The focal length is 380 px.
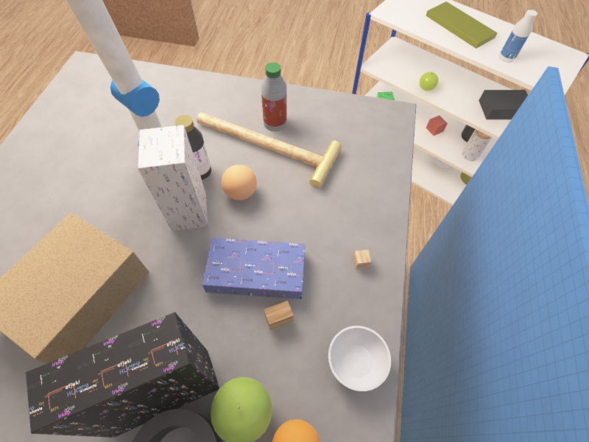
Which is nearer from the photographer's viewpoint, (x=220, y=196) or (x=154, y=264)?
(x=154, y=264)

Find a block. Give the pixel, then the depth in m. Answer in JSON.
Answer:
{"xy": [278, 315], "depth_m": 0.593}

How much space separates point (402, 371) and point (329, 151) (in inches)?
39.01

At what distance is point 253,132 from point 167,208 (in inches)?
10.35

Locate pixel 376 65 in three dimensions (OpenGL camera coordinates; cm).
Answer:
(33.8, 63.8, -156.5)

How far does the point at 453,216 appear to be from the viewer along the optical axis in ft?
3.844

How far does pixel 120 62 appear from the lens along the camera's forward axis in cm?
58.8

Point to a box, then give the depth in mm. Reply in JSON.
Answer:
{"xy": [255, 268], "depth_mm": 631}

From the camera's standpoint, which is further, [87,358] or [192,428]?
[192,428]

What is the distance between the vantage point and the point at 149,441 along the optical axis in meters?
0.492

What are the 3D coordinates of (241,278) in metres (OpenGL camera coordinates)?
(-0.087, -0.093, -0.623)

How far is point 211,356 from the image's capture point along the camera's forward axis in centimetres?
59.3

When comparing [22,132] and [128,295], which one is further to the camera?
[22,132]

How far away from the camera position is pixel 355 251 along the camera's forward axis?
2.174 ft

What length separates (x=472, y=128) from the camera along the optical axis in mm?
1596

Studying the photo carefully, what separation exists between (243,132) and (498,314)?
0.642m

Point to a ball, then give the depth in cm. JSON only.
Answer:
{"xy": [238, 182], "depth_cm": 68.9}

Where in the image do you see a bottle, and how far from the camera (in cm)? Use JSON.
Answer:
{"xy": [274, 98], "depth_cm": 75.5}

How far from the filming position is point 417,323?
1340 millimetres

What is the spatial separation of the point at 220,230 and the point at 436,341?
0.762 m

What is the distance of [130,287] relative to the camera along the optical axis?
0.632 m
